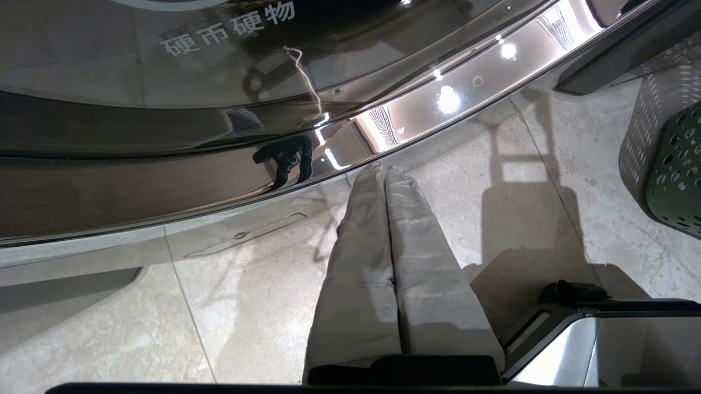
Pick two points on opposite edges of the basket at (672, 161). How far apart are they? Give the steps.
Real size: about 19.5 cm
Edge pixels: (672, 116), (672, 227)
Size in pixels = 227 - 116 = 111 px
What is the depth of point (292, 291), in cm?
61.4
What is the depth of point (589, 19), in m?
0.229
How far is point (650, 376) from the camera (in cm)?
35.9
